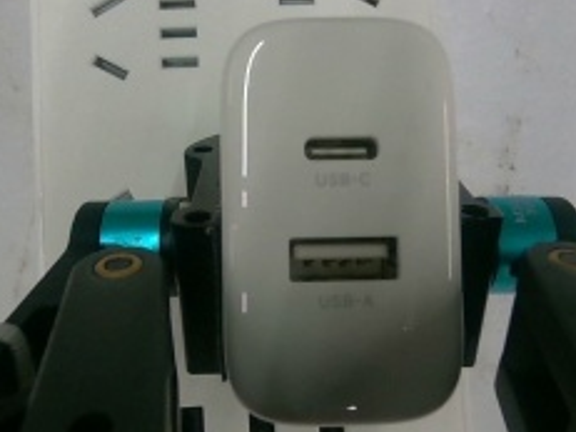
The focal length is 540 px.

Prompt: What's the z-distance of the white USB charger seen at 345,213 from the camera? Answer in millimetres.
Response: 77 mm

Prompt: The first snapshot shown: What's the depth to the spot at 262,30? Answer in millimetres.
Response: 78 mm

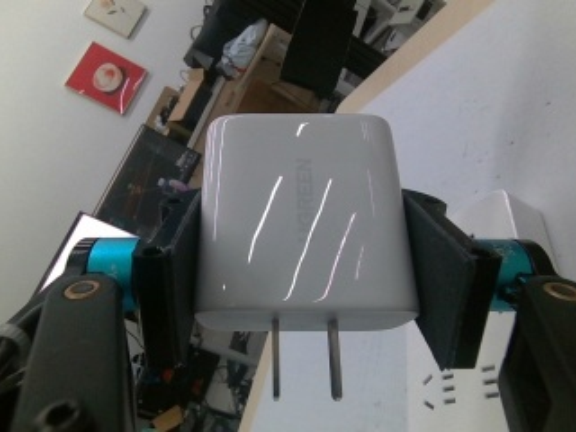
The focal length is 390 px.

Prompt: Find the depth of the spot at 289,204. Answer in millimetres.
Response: 77 mm

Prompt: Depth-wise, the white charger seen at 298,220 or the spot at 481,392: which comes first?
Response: the white charger seen at 298,220

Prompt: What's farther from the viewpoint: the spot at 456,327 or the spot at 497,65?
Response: the spot at 497,65

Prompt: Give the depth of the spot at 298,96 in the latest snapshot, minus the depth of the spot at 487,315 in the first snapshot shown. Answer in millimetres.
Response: 2714 mm

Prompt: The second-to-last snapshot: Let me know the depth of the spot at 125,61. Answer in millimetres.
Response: 110 mm

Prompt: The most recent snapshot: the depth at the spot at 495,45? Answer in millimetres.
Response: 365 mm

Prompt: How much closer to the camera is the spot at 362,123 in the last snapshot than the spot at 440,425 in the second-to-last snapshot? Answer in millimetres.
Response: 25 mm

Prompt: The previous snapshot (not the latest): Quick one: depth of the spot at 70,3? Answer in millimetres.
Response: 110 mm

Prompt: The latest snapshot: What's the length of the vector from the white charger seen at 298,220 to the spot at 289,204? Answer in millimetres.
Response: 4 mm

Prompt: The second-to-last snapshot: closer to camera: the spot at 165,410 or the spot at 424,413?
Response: the spot at 165,410

